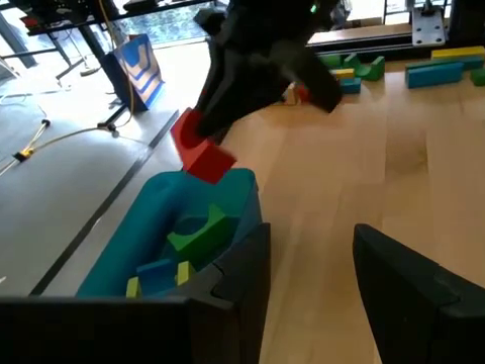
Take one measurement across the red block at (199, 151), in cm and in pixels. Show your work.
Physical size ~ 6.2 cm
Edges: (176, 122), (221, 178)
Size in the image = sqrt((221 - 176)**2 + (178 - 122)**2) = 72 px
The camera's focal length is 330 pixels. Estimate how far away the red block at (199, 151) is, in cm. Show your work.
Distance from the camera = focal length * physical size / size in the image = 330 * 6.2 / 72 = 28.4 cm
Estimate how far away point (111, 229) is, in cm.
175.8
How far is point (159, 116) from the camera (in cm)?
265.4
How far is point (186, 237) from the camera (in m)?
0.332
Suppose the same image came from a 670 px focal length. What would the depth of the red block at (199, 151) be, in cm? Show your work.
Distance from the camera = focal length * physical size / size in the image = 670 * 6.2 / 72 = 57.7 cm
